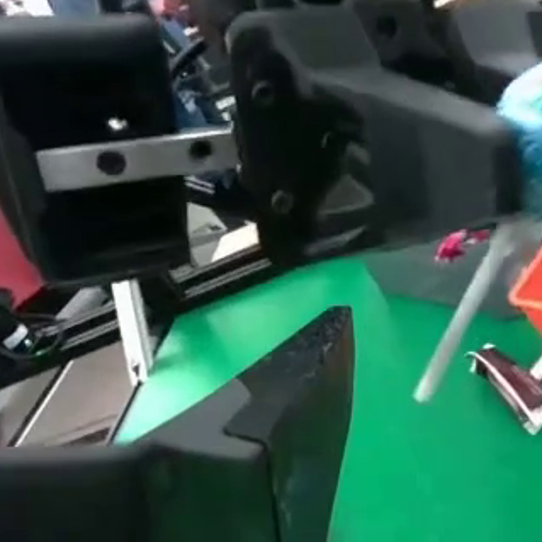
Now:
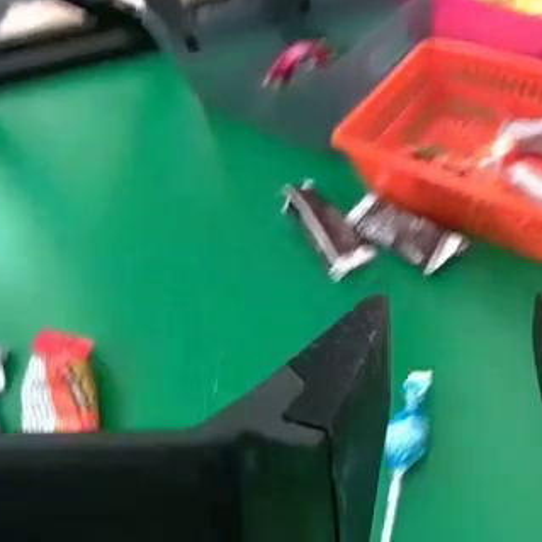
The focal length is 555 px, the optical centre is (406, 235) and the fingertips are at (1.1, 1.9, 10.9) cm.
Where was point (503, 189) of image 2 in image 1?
out of view
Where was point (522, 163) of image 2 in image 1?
out of view
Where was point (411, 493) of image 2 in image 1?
out of view
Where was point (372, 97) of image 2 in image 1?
[537, 260]
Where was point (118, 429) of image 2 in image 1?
out of view
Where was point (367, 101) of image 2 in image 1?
[534, 264]
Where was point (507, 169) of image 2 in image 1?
out of view
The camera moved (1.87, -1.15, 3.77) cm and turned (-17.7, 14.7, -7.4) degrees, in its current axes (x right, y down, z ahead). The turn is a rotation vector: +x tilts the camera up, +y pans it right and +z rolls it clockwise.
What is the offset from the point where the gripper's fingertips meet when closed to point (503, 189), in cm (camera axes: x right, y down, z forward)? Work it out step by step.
In image 1: out of view, so can't triangulate
Depth by eye ≈ 32.0 cm
Right of the camera = (x - centre x) × depth / focal length = (503 - 406) × 32.0 / 555 = 5.6 cm
Down from the camera = (y - centre y) × depth / focal length = (189 - 235) × 32.0 / 555 = -2.7 cm
Offset = (right, down, depth) - fingertips = (5.6, -2.7, 32.0) - (1.1, 1.9, 10.9) = (4.5, -4.6, 21.1) cm
Between the fingers? no
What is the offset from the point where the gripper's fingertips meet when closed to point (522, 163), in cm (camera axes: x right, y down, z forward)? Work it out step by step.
In image 1: out of view, so can't triangulate
Depth by eye ≈ 33.3 cm
Right of the camera = (x - centre x) × depth / focal length = (522 - 406) × 33.3 / 555 = 7.0 cm
Down from the camera = (y - centre y) × depth / focal length = (163 - 235) × 33.3 / 555 = -4.3 cm
Offset = (right, down, depth) - fingertips = (7.0, -4.3, 33.3) - (1.1, 1.9, 10.9) = (5.9, -6.2, 22.4) cm
Between the fingers? no
